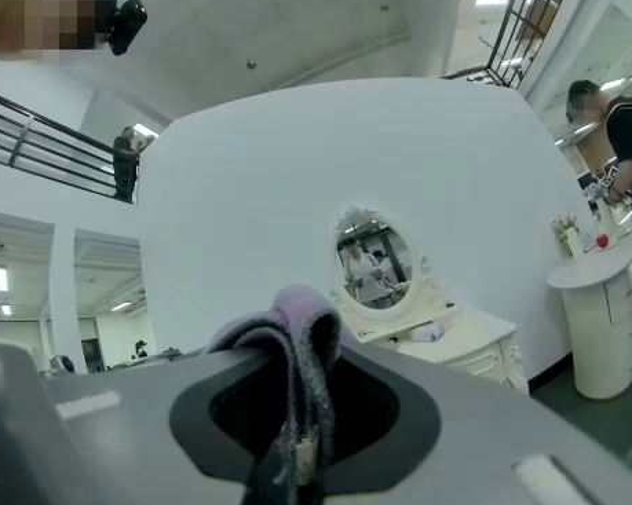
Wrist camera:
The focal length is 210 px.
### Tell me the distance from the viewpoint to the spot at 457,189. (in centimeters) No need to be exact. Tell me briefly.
In this image, the depth of the spot at 457,189 is roughly 118 cm.

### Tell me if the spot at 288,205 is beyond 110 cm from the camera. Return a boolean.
true

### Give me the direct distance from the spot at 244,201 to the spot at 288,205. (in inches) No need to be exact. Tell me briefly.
The real-world distance between the spot at 244,201 and the spot at 288,205 is approximately 16 in.

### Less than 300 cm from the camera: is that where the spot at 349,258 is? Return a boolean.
true

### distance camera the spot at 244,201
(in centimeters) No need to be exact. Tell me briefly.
Relative to the camera, the spot at 244,201 sits at a depth of 164 cm.

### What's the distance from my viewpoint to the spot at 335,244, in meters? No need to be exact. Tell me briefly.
The camera is separated from the spot at 335,244 by 1.37 m.

